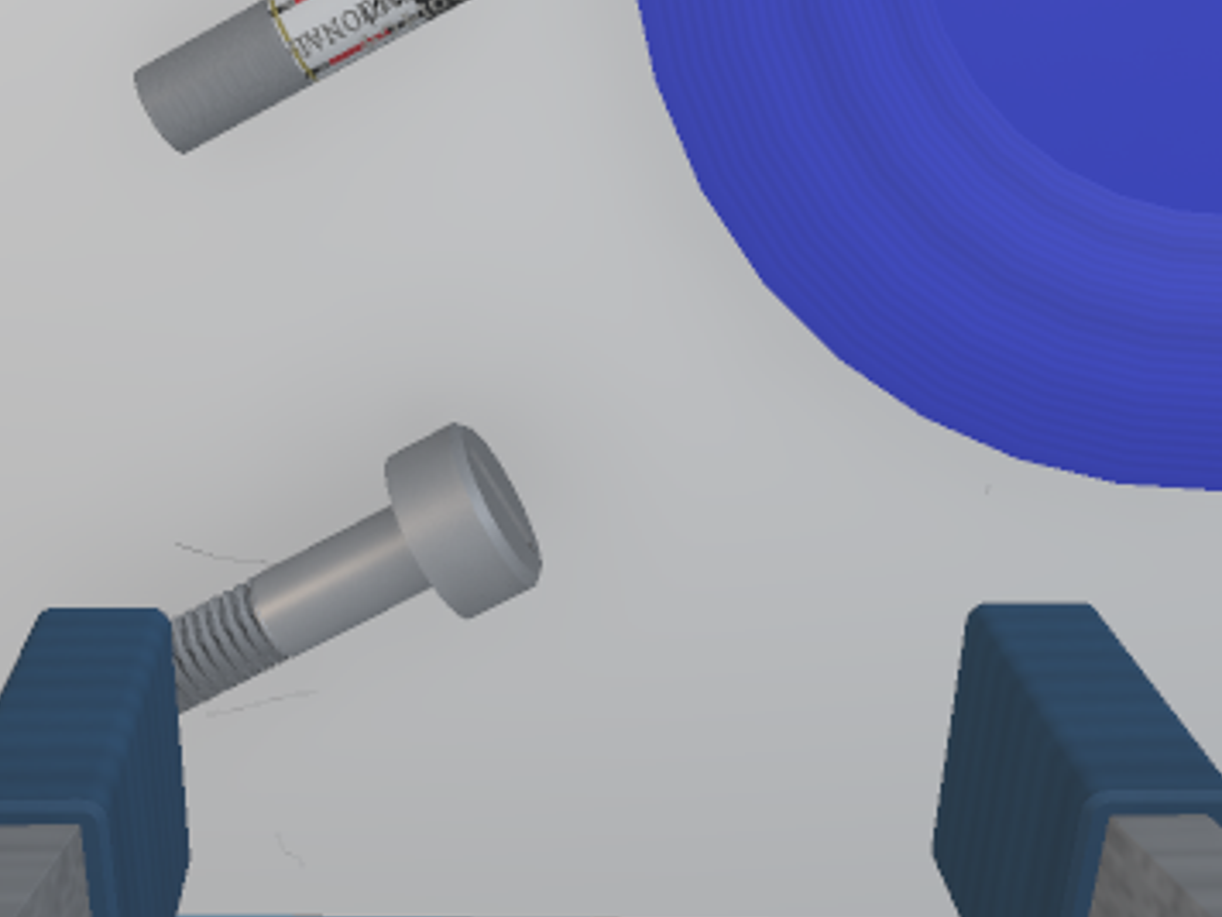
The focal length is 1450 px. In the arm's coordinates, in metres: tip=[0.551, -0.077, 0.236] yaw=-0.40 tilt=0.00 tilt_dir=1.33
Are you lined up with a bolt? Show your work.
Bolt: pixel (372, 568)
Where the gripper would land: (495, 144)
Offset right in the image: about -0.025 m
Offset up in the image: about -0.081 m
Image right, in the arm's axes = (cos(yaw), sin(yaw)) = (cos(-0.40), sin(-0.40)) = (0.921, -0.389)
Image up, in the arm's axes = (-sin(yaw), cos(yaw)) = (0.389, 0.921)
Move = offset right * image right + offset up * image up = -0.025 * (0.921, -0.389) + (-0.081) * (0.389, 0.921) = (-0.055, -0.065) m
Goal = tip + move = (0.551, -0.077) + (-0.055, -0.065) = (0.496, -0.142) m
Length of the move = sqrt((-0.055)^2 + (-0.065)^2) = 0.085 m
Lined up (within 0.02 m)? 0.085 >= 0.02, so no
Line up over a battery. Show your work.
Battery: pixel (303, 32)
Where the gripper would land: (495, 144)
Offset right in the image: about -0.036 m
Offset up in the image: about 0.026 m
Image right, in the arm's axes = (cos(yaw), sin(yaw)) = (cos(-0.40), sin(-0.40)) = (0.921, -0.389)
Image up, in the arm's axes = (-sin(yaw), cos(yaw)) = (0.389, 0.921)
Move = offset right * image right + offset up * image up = -0.036 * (0.921, -0.389) + 0.026 * (0.389, 0.921) = (-0.023, 0.038) m
Goal = tip + move = (0.551, -0.077) + (-0.023, 0.038) = (0.528, -0.039) m
Length of the move = sqrt((-0.023)^2 + 0.038^2) = 0.044 m
Lined up already (within 0.02 m)? 0.044 >= 0.02, so no
